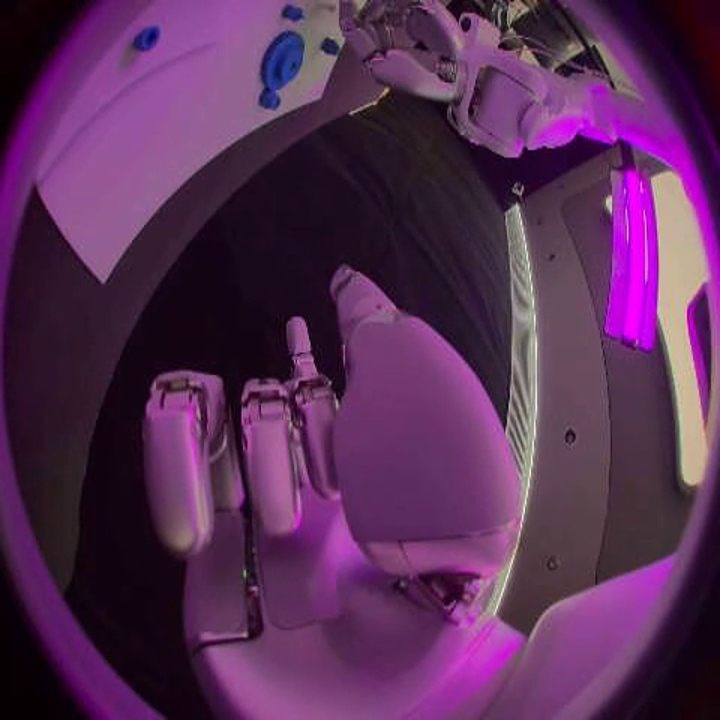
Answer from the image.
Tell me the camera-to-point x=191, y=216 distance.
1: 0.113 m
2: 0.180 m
2
